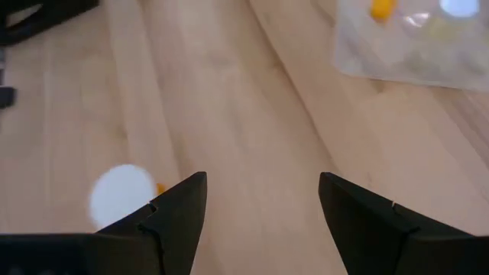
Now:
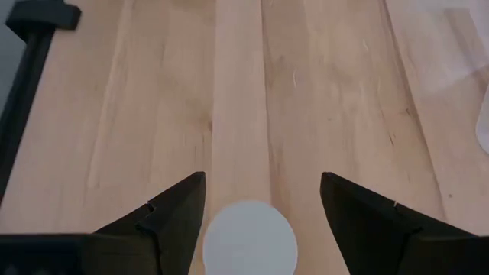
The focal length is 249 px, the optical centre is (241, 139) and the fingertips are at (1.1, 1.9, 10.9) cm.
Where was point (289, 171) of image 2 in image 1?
[190, 147]
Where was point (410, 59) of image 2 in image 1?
[269, 23]
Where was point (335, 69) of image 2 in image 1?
[210, 56]
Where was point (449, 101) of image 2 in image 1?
[305, 41]
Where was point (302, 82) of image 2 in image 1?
[186, 75]
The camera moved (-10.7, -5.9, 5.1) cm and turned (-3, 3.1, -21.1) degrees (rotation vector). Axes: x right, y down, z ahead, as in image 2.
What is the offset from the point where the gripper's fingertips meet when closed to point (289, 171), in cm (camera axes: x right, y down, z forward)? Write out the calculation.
In image 1: (190, 147)
Lens distortion: small
Without the rotation = (190, 147) rotated by (3, -3.1, 21.1) degrees = (179, 113)
Disparity in x = 179 - 289 = -110 px
Pixels from centre = 179 - 241 = -62 px
Depth = (focal length * move right - pixels from centre * move ahead) / disparity = (249 * (-10.7) - (-62) * 5.1) / (-110) = (-2664.3 - (-316.2)) / (-110) = -2348.1 / (-110) = 21.3 cm
Right of the camera = (x - centre x) * depth / focal length = (289 - 241) * 21.3 / 249 = 4.1 cm
Down from the camera = (y - centre y) * depth / focal length = (171 - 139) * 21.3 / 249 = 2.7 cm
Offset = (right, down, depth) - fingertips = (4.1, 2.7, 21.3) - (1.1, 1.9, 10.9) = (3.0, 0.8, 10.4) cm
Is that point where the fingertips would close? no
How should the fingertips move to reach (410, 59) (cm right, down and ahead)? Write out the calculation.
In image 1: (269, 23)
Lens distortion: small
Without the rotation = (269, 23) rotated by (3, -3.1, 21.1) degrees = (299, 24)
Disparity in x = 299 - 410 = -111 px
Pixels from centre = 299 - 241 = 58 px
Depth = (focal length * move right - pixels from centre * move ahead) / disparity = (249 * (-10.7) - 58 * 5.1) / (-111) = (-2664.3 - 295.8) / (-111) = -2960.1 / (-111) = 26.7 cm
Right of the camera ~ 18.4 cm
Down from the camera ~ -8.7 cm
Offset = (right, down, depth) - fingertips = (18.4, -8.7, 26.7) - (1.1, 1.9, 10.9) = (17.3, -10.6, 15.8) cm
Is that point where the fingertips would close? no
